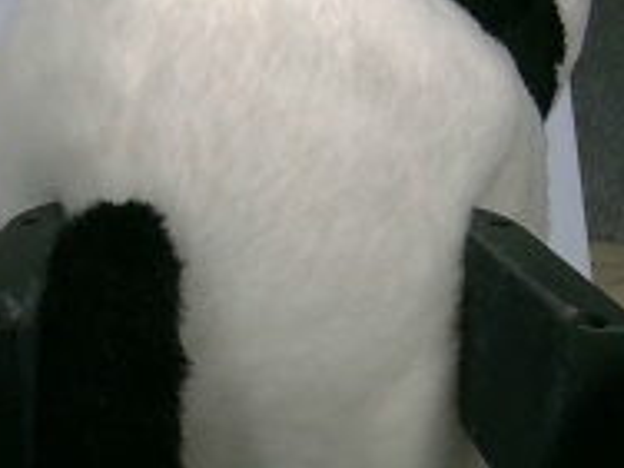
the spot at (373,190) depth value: 8.9 cm
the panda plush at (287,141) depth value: 8.6 cm
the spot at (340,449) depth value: 9.0 cm
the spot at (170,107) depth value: 8.4 cm
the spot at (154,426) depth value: 7.8 cm
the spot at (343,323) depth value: 8.8 cm
